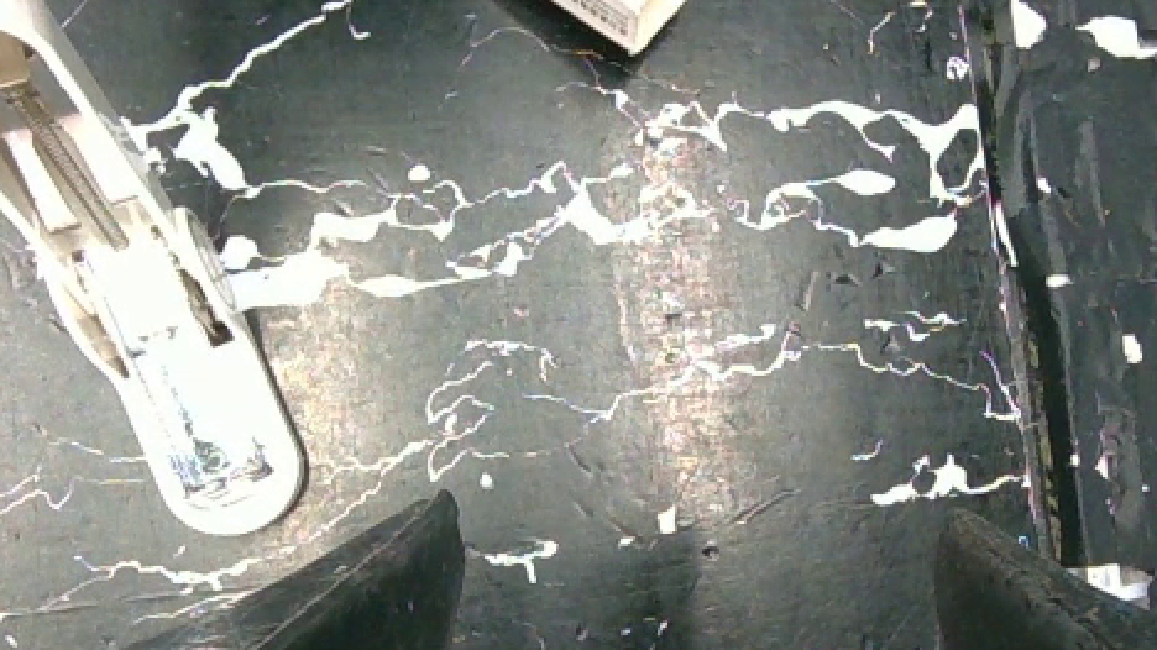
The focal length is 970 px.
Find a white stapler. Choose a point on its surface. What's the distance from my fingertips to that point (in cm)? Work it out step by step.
Where the fingertips would meet: pixel (691, 534), depth ~ 14.9 cm
White stapler: pixel (117, 270), depth ~ 18.7 cm
Forward = object depth - fingertip depth = 18.7 - 14.9 = 3.8 cm
Right of the fingertips ~ -11.2 cm
Down from the fingertips ~ -4.6 cm
Straight-line distance = sqrt(forward**2 + right**2 + down**2) = sqrt(3.8**2 + (-11.2)**2 + (-4.6)**2) = 12.7 cm
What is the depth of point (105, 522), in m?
0.202
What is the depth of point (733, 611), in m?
0.232
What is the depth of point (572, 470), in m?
0.226
